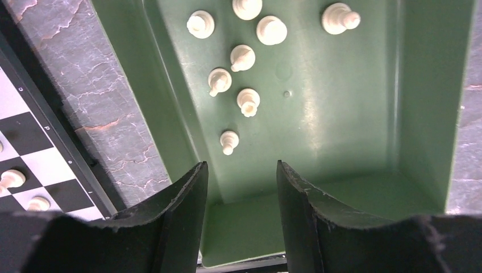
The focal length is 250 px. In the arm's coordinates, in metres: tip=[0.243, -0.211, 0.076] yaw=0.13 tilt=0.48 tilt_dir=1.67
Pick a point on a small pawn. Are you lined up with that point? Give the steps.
Small pawn: pixel (14, 179)
Where the gripper would land: (241, 129)
Offset right in the picture ≈ -0.190 m
Offset up in the picture ≈ -0.037 m
Picture right, in the arm's axes = (cos(yaw), sin(yaw)) = (cos(0.13), sin(0.13)) = (0.992, 0.130)
Picture up, in the arm's axes = (-sin(yaw), cos(yaw)) = (-0.130, 0.992)
Move = offset right × picture right + offset up × picture up = -0.190 × (0.992, 0.130) + (-0.037) × (-0.130, 0.992) = (-0.184, -0.061) m
New position = tip + move = (0.243, -0.211) + (-0.184, -0.061) = (0.059, -0.272) m
Distance to move = √((-0.184)² + (-0.061)²) = 0.194 m
Lined up (within 0.02 m)? 0.194 ≥ 0.02, so no
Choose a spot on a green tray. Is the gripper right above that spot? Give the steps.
Green tray: pixel (360, 129)
Where the gripper would land: (241, 129)
Offset right in the picture ≈ 0.103 m
Offset up in the picture ≈ 0.000 m
Picture right, in the arm's axes = (cos(yaw), sin(yaw)) = (cos(0.13), sin(0.13)) = (0.992, 0.130)
Picture up, in the arm's axes = (-sin(yaw), cos(yaw)) = (-0.130, 0.992)
Move = offset right × picture right + offset up × picture up = 0.103 × (0.992, 0.130) + 0.000 × (-0.130, 0.992) = (0.102, 0.013) m
New position = tip + move = (0.243, -0.211) + (0.102, 0.013) = (0.345, -0.198) m
Distance to move = √(0.102² + 0.013²) = 0.103 m
Lined up (within 0.02 m)? 0.103 ≥ 0.02, so no
